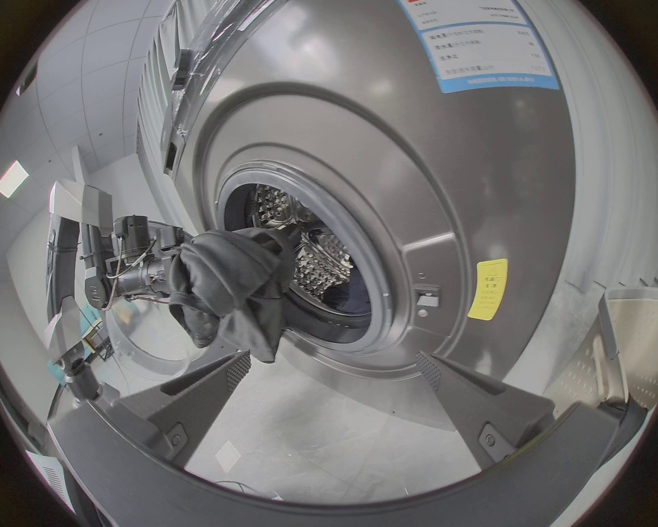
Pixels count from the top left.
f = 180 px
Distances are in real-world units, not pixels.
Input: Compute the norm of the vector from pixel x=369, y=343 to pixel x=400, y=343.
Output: 4.6 cm
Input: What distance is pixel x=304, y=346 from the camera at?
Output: 39.4 cm
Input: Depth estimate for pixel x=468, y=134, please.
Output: 6.2 cm
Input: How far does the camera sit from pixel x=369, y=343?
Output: 22.6 cm
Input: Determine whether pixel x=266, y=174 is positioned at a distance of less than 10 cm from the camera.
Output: no
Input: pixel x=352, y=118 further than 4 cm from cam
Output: yes
